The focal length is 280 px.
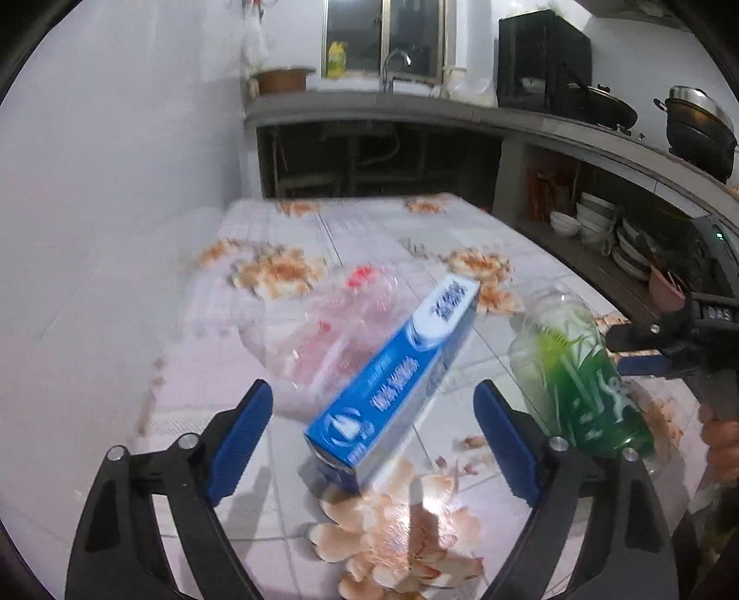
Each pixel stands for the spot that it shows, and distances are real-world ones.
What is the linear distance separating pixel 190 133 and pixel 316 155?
40.90 inches

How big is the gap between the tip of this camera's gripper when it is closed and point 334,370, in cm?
6.0

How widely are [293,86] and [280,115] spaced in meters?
0.16

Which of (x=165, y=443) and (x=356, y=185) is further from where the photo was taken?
(x=356, y=185)

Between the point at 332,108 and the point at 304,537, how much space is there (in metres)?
1.09

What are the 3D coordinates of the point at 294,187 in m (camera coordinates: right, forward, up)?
(-0.391, 1.350, 0.644)

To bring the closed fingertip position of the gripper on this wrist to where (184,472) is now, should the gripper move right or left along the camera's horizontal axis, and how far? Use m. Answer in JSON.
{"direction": "left", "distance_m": 0.048}

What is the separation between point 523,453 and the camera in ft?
0.21

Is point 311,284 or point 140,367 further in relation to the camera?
point 311,284

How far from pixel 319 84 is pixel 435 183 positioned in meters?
0.82

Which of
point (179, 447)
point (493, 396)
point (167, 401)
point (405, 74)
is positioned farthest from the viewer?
point (405, 74)

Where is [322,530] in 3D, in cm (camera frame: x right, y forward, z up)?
(-2.6, 12.2, -12.2)

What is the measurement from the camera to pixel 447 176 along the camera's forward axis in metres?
1.37

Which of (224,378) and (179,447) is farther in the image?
(224,378)

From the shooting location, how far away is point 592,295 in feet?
1.06

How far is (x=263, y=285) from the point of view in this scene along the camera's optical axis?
0.31 meters

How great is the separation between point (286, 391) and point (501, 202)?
1126mm

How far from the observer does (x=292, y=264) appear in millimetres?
354

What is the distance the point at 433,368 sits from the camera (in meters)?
0.17

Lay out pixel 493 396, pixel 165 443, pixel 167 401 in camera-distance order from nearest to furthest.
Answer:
pixel 493 396
pixel 165 443
pixel 167 401

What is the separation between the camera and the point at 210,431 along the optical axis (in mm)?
73

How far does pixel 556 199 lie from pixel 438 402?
113.9 cm

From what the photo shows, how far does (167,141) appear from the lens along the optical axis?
0.871 ft

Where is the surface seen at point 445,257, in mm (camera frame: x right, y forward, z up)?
(108, 385, 75)

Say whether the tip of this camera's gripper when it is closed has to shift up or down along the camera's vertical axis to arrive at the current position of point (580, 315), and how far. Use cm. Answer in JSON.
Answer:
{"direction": "up", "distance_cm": 3.1}

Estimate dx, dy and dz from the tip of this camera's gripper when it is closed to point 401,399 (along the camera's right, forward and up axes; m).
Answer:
(0.018, 0.017, -0.013)

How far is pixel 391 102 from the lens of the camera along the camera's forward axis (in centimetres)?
82.7
